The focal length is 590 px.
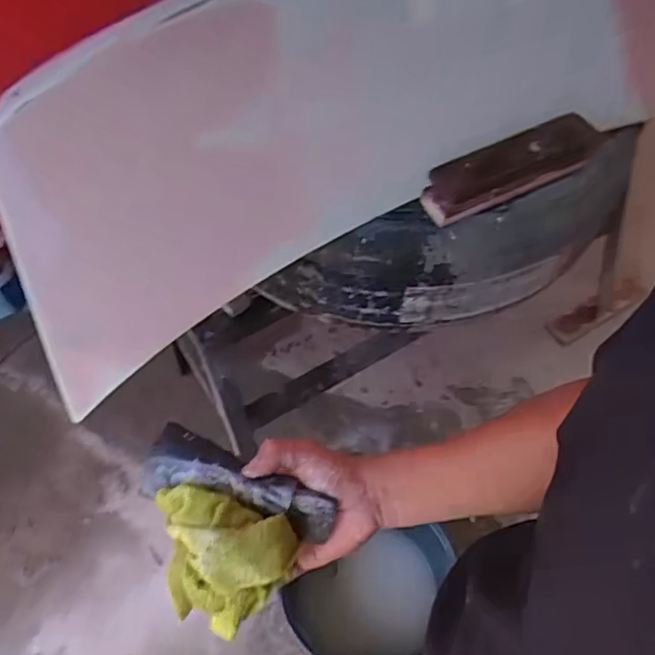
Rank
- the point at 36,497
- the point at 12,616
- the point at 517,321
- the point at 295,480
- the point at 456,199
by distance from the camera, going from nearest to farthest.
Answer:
1. the point at 295,480
2. the point at 456,199
3. the point at 12,616
4. the point at 36,497
5. the point at 517,321

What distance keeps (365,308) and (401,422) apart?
2.451 ft

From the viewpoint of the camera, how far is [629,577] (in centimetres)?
23.3

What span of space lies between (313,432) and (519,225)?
2.769ft

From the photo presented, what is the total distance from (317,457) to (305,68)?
0.381m

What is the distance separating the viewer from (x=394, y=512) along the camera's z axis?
1.574 feet

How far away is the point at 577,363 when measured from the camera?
5.530 feet

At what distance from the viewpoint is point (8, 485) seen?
1431 millimetres

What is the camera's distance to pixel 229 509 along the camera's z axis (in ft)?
1.420

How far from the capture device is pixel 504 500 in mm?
476

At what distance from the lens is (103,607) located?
1.293 meters

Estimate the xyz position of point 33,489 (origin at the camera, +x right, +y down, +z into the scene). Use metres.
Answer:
(-0.717, 0.394, 1.439)

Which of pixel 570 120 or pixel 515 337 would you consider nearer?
pixel 570 120

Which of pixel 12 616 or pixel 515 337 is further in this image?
pixel 515 337

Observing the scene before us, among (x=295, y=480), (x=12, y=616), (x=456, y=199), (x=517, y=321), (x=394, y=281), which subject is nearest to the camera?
(x=295, y=480)

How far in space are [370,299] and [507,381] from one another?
3.101 ft

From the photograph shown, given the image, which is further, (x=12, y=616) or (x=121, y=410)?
(x=121, y=410)

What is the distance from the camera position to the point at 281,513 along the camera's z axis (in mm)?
449

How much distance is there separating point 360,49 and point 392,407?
116.0cm

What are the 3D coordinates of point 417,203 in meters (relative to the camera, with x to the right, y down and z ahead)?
(0.116, -0.160, 0.759)

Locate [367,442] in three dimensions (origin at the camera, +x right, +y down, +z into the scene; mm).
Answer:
(104, 297, 1522)

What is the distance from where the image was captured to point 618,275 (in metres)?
1.699

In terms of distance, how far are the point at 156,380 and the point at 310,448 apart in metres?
1.216
